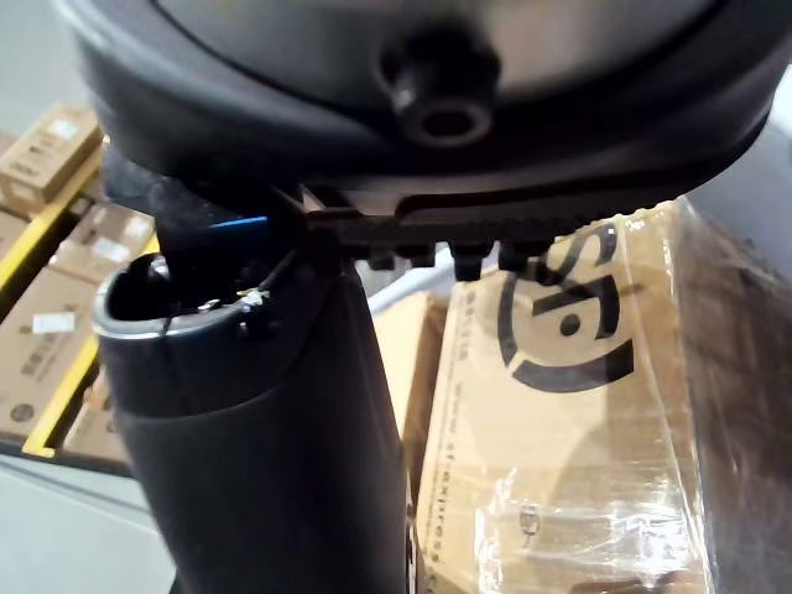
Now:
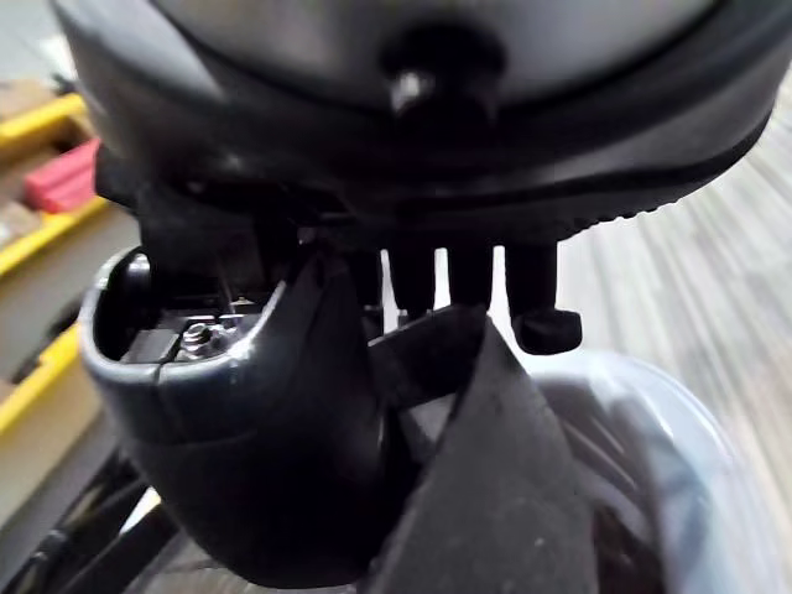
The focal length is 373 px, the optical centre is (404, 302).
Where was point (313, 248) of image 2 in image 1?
on the gripper
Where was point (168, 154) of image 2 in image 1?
on the gripper
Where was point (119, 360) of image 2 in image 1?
on the gripper
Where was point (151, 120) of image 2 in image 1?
on the gripper
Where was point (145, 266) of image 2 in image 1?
moved
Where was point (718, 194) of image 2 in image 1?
out of view
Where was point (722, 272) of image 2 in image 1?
out of view
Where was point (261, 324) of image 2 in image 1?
moved
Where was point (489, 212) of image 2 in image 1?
on the gripper
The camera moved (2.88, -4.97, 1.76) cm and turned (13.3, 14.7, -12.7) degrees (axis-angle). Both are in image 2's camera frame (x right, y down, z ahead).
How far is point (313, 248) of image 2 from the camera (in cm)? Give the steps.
Match in image 1: it moves with the camera, so can't triangulate
Depth by eye ≈ 6.1 cm
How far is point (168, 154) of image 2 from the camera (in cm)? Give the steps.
Match in image 1: it moves with the camera, so can't triangulate
Depth by eye ≈ 5.3 cm
